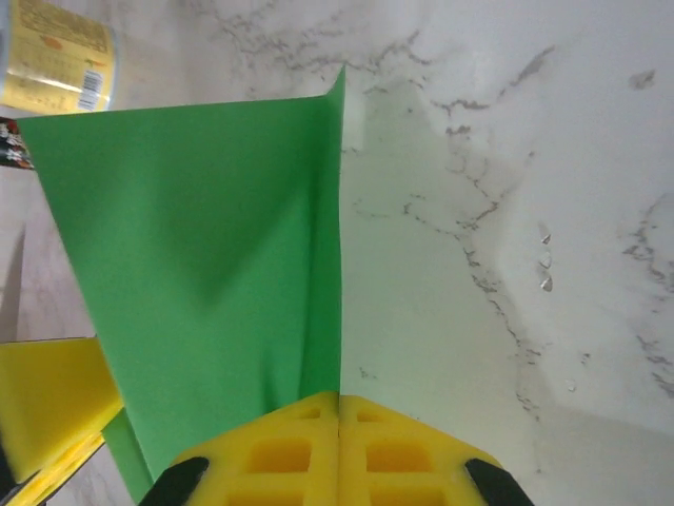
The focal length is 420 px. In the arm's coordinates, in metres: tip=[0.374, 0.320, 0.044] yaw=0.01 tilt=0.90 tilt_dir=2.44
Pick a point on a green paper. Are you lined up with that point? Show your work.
Green paper: pixel (195, 211)
Spot straight below the gripper: (414, 394)
Gap right in the picture ≈ -0.033 m
Gap up in the picture ≈ 0.048 m
Picture right, in the arm's axes = (cos(yaw), sin(yaw)) = (cos(0.01), sin(0.01)) = (1.000, 0.010)
Picture up, in the arm's axes = (-sin(yaw), cos(yaw)) = (-0.010, 1.000)
Move = gap right × picture right + gap up × picture up = -0.033 × (1.000, 0.010) + 0.048 × (-0.010, 1.000) = (-0.033, 0.048) m
Goal = tip + move = (0.374, 0.320) + (-0.033, 0.048) = (0.341, 0.368) m
Length of the move = √((-0.033)² + 0.048²) = 0.058 m
Lined up (within 0.02 m)? 0.058 ≥ 0.02, so no
